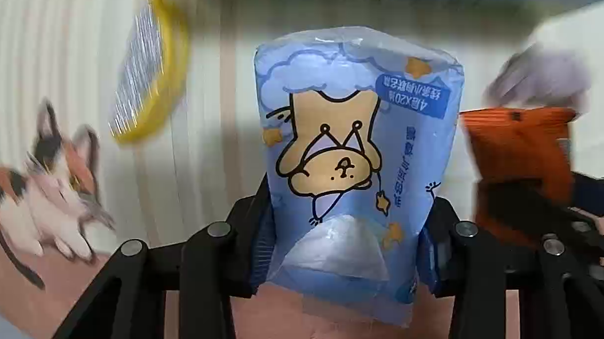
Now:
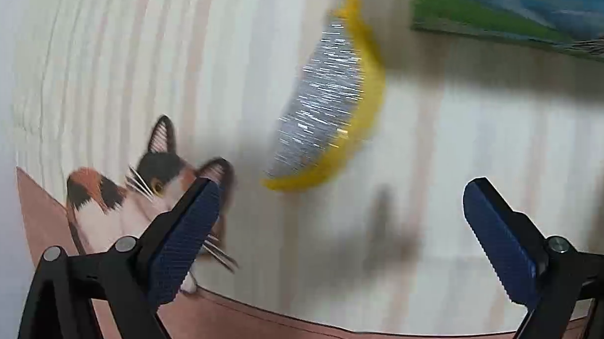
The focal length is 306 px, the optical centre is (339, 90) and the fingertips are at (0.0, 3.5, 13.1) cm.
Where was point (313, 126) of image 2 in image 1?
[136, 88]
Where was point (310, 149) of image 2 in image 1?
[136, 106]
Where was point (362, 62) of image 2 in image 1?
[162, 33]
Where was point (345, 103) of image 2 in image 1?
[153, 66]
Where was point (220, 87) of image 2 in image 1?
[80, 72]
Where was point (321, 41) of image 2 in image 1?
[139, 21]
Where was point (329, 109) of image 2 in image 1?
[144, 73]
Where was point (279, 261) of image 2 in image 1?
[137, 208]
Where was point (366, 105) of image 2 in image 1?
[166, 66]
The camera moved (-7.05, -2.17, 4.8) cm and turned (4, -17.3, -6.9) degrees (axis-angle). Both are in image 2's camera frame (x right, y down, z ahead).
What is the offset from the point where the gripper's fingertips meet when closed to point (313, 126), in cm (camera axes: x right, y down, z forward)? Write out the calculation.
In image 1: (136, 88)
Lens distortion: too large to triangulate
Depth ≈ 18.5 cm
Right of the camera = (x - centre x) * depth / focal length = (313 - 339) * 18.5 / 306 = -1.6 cm
Down from the camera = (y - centre y) * depth / focal length = (126 - 90) * 18.5 / 306 = 2.2 cm
Offset = (right, down, depth) - fingertips = (-1.6, 2.2, 18.5) - (0.0, 3.5, 13.1) = (-1.6, -1.3, 5.4) cm
Between the fingers? no
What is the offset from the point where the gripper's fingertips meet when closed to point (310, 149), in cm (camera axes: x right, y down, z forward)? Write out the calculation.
In image 1: (136, 106)
Lens distortion: too large to triangulate
Depth ≈ 18.3 cm
Right of the camera = (x - centre x) * depth / focal length = (310 - 339) * 18.3 / 306 = -1.7 cm
Down from the camera = (y - centre y) * depth / focal length = (149 - 90) * 18.3 / 306 = 3.5 cm
Offset = (right, down, depth) - fingertips = (-1.7, 3.5, 18.3) - (0.0, 3.5, 13.1) = (-1.7, 0.0, 5.2) cm
Between the fingers? no
